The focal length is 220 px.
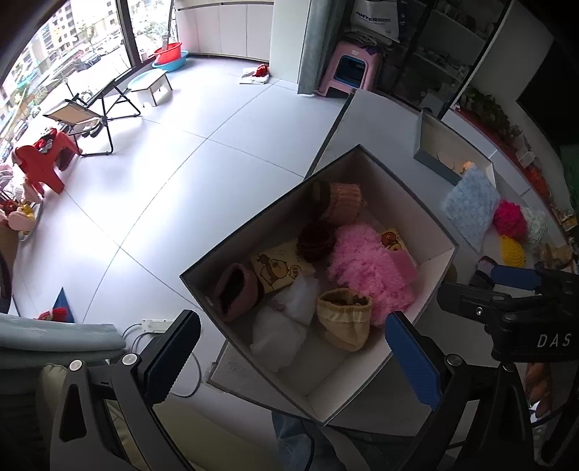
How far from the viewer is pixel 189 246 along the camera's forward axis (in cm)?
87.2

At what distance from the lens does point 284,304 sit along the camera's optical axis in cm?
24.7

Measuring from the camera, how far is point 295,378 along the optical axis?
257mm

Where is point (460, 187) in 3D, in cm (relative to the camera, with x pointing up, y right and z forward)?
(14.0, 38.8, 39.2)

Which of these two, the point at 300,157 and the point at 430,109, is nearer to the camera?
the point at 300,157

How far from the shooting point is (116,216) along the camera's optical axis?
0.878 metres

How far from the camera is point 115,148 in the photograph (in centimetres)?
102.4

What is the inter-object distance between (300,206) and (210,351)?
0.706 metres

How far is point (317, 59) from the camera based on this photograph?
101.2 cm

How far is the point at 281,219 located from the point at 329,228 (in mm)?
63

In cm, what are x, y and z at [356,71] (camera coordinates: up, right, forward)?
(134.8, 49.7, 125.9)

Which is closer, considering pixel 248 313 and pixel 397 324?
pixel 397 324

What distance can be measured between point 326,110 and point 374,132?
40.90 inches

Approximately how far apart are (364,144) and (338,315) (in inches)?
14.22

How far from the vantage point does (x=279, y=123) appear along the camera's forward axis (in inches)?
45.94

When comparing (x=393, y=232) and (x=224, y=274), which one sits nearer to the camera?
(x=224, y=274)

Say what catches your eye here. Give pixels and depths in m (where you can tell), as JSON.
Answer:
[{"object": "folding chair", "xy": [94, 116]}, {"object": "pink fluffy cloth", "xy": [366, 261], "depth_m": 0.254}, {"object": "beige pouch", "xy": [344, 319], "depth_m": 0.232}, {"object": "open box", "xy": [440, 259], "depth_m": 0.271}]

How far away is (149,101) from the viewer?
1.149 meters
